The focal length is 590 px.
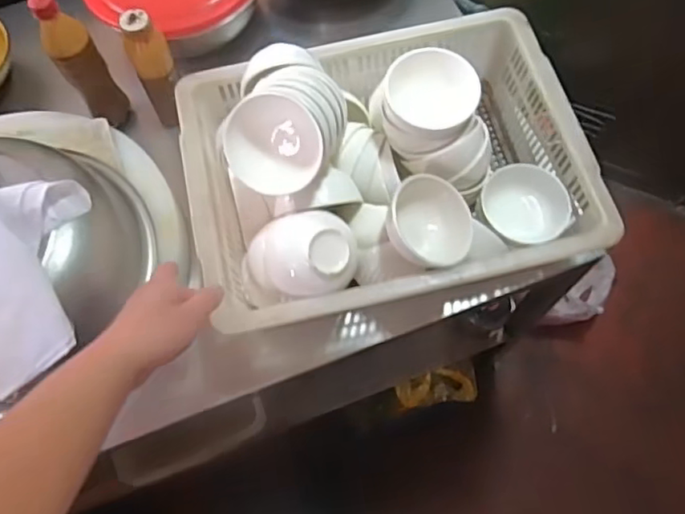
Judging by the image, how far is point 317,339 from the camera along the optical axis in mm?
806

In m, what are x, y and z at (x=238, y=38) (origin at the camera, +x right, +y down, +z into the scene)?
(-0.181, -0.379, 1.016)

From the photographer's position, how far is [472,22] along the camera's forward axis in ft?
2.761

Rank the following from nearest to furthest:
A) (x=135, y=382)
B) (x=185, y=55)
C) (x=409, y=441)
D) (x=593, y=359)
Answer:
(x=135, y=382)
(x=185, y=55)
(x=409, y=441)
(x=593, y=359)

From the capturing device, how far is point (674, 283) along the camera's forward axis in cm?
170.0

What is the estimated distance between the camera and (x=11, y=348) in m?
0.631

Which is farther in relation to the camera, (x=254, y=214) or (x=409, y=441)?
(x=409, y=441)

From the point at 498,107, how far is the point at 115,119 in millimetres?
589

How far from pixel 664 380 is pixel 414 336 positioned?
84.7 centimetres

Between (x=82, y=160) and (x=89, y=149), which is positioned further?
(x=89, y=149)

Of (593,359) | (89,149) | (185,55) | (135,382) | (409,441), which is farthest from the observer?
(593,359)

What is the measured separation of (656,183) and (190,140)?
63.54 inches

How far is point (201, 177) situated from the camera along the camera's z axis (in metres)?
0.753

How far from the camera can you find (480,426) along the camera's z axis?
156.7 cm

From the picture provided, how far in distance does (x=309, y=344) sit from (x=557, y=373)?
3.343 feet

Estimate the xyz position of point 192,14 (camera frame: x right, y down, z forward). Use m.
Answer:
(-0.238, -0.385, 0.929)

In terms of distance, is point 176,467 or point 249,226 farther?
point 176,467

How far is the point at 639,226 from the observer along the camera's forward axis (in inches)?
68.00

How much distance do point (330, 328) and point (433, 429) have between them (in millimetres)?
845

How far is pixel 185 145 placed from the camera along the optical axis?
76.9 cm

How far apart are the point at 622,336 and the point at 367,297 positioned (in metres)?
1.252

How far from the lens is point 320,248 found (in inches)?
26.13

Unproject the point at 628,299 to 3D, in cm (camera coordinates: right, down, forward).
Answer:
(82.3, 11.9, 171.7)
